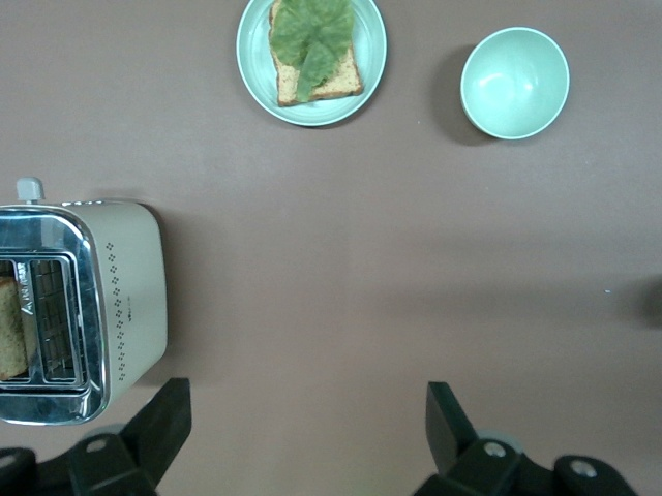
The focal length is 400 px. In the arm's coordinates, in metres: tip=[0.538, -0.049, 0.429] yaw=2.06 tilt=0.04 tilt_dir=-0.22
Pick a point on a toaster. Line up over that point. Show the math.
Toaster: pixel (84, 312)
Where the gripper would land: (334, 260)
Gap right in the image ≈ -0.270 m
Gap up in the image ≈ -0.028 m
Image right, in the arm's axes = (cos(yaw), sin(yaw)) = (cos(2.06), sin(2.06)) = (-0.470, 0.883)
Image up, in the arm's axes = (-sin(yaw), cos(yaw)) = (-0.883, -0.470)
Move = gap right × image right + gap up × image up = -0.270 × (-0.470, 0.883) + (-0.028) × (-0.883, -0.470) = (0.152, -0.225) m
New position = tip + move = (0.538, -0.049) + (0.152, -0.225) = (0.690, -0.274) m
Length of the move = √(0.152² + (-0.225)²) = 0.272 m
Lined up already (within 0.02 m)? 0.272 ≥ 0.02, so no
